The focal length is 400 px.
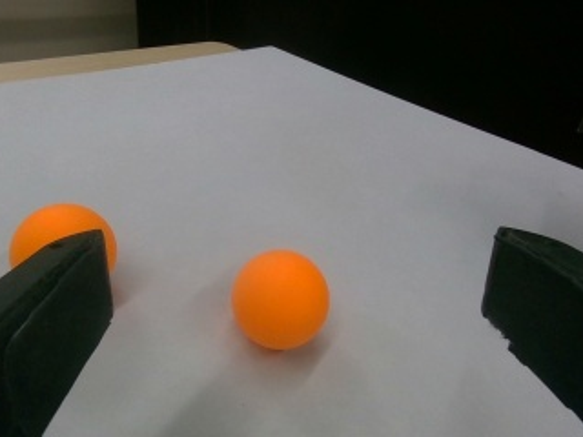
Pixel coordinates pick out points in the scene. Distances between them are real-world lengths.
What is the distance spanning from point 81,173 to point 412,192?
234 millimetres

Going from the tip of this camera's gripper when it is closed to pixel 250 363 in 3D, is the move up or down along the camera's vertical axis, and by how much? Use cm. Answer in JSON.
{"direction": "down", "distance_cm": 5.2}

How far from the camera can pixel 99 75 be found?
35.3 cm

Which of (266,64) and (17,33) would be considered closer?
(266,64)

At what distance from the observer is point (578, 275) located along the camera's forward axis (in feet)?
0.220

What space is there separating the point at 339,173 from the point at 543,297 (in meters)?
0.238

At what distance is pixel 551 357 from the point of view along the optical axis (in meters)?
0.072

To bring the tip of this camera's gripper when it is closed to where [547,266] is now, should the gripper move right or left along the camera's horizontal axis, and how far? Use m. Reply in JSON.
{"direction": "right", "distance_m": 0.044}

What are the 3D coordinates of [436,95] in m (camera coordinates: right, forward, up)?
(0.298, 0.844, 0.255)

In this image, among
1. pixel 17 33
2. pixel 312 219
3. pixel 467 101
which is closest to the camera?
pixel 312 219

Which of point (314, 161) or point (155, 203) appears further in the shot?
point (314, 161)

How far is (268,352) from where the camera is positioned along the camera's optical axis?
16.7cm

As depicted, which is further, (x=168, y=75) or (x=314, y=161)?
(x=168, y=75)

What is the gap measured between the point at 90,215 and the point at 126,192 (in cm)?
7.8

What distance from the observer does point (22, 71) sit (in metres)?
0.370

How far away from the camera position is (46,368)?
0.061 meters

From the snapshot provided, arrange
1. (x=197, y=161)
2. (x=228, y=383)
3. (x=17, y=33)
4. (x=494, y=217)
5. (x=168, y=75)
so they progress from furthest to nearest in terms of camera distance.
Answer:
(x=17, y=33), (x=168, y=75), (x=494, y=217), (x=197, y=161), (x=228, y=383)

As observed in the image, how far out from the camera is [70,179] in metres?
0.226

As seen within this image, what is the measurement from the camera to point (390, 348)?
184 mm

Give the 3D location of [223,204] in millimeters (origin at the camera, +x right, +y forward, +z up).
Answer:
(-42, 241, 8)

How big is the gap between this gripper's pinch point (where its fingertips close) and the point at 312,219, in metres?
0.137

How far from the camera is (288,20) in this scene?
101.8cm

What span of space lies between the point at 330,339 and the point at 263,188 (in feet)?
0.391

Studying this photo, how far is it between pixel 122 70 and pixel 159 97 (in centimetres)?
6.9

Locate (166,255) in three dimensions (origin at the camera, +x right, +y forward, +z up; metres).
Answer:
(-0.064, 0.196, -0.019)

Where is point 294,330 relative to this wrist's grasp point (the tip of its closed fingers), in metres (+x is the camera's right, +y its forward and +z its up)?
(0.001, 0.035, -0.034)

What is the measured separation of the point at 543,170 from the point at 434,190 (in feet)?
0.514
